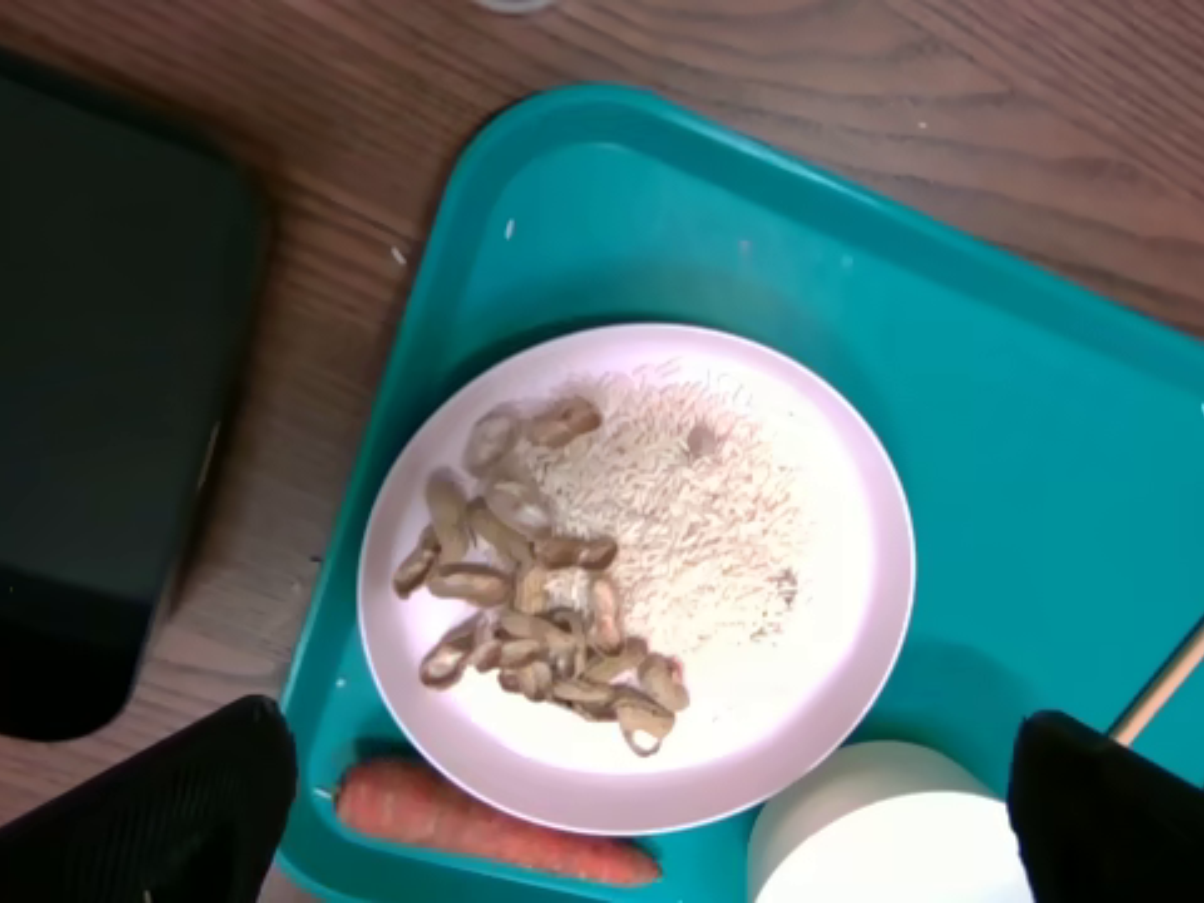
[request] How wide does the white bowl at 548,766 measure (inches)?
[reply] 7.3 inches
